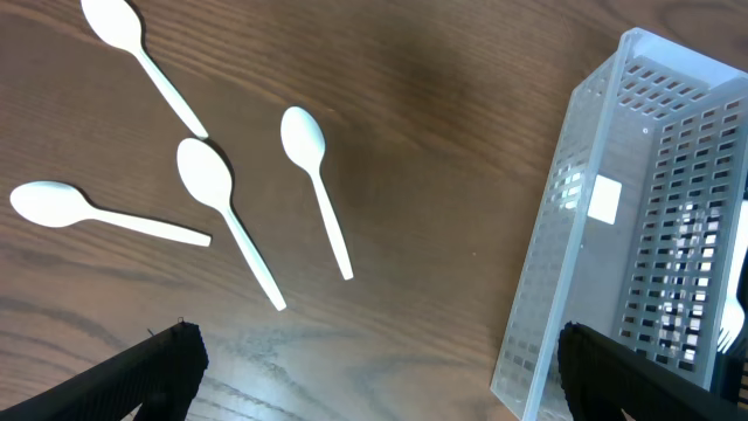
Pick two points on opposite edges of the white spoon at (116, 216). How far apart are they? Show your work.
Actual span ≈ 16.5 cm
Edges: (10, 196), (209, 235)
Span in pixels = √((209 - 10)² + (235 - 196)²) = 203 px
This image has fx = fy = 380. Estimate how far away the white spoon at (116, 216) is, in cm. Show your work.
Depth = focal length × actual span / span in pixels = 380 × 16.5 / 203 = 30.9 cm
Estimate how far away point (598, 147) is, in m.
0.29
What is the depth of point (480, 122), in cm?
38.1
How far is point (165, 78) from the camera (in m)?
0.35
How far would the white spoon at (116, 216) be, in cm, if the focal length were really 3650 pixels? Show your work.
Depth = focal length × actual span / span in pixels = 3650 × 16.5 / 203 = 296.7 cm
